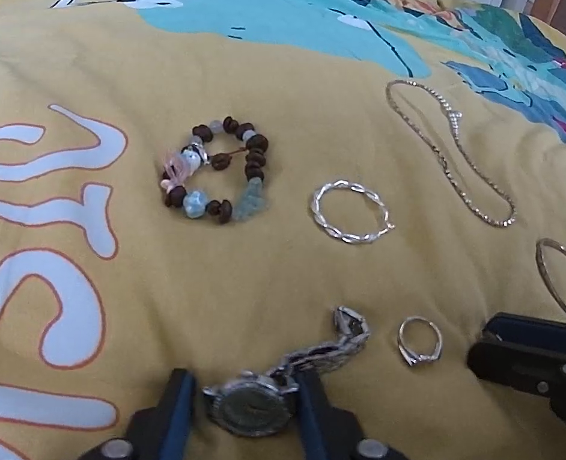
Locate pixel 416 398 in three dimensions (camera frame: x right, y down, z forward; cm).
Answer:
(4.8, 5.6, 11.3)

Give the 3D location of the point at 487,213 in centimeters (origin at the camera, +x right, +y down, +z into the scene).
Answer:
(12.5, -1.4, 20.1)

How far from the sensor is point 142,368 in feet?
0.325

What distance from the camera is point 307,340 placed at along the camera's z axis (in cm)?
12.1

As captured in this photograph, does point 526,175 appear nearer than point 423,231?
No

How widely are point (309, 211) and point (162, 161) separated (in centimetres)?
7.4

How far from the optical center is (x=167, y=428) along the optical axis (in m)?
0.077

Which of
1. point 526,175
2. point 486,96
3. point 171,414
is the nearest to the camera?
point 171,414

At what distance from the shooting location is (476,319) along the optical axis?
0.476 ft

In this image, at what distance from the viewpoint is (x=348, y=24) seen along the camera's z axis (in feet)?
1.371

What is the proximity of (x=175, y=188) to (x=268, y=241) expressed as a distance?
4.7 centimetres

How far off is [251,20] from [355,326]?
0.339m

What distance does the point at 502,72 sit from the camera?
489mm

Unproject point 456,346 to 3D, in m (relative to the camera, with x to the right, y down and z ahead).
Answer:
(0.072, 0.044, 0.132)

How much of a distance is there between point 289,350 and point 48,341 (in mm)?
79

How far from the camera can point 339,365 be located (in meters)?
0.117

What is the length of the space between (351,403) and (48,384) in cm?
9.5

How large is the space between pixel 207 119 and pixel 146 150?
45 millimetres

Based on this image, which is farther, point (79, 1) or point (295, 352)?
point (79, 1)

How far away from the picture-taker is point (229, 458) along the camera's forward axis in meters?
0.092

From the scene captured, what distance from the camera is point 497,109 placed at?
13.24 inches

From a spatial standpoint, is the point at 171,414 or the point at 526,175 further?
the point at 526,175

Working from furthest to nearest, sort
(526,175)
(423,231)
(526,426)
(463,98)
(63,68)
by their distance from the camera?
(463,98), (526,175), (63,68), (423,231), (526,426)
